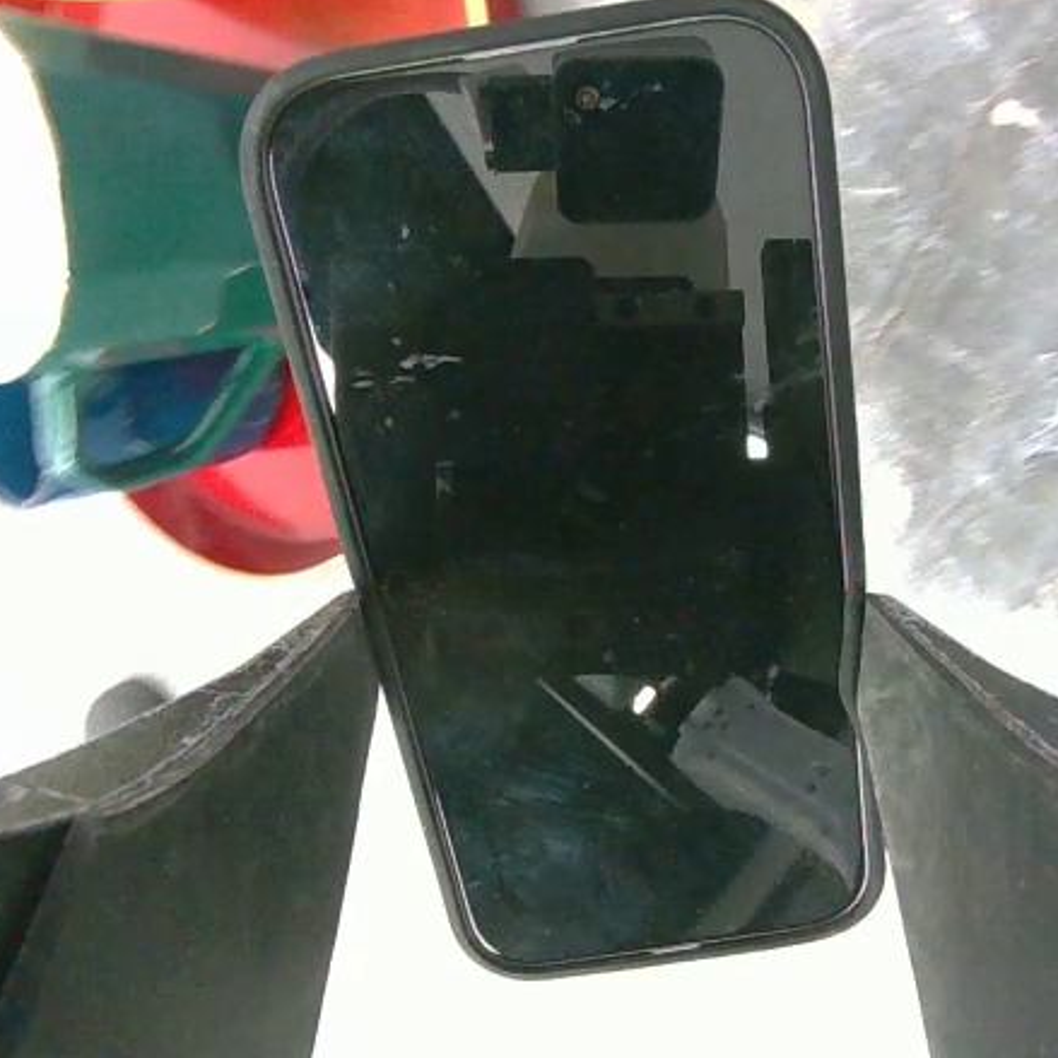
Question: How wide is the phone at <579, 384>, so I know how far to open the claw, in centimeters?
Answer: 7.4 cm

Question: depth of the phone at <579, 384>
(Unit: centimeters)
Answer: 12.9 cm

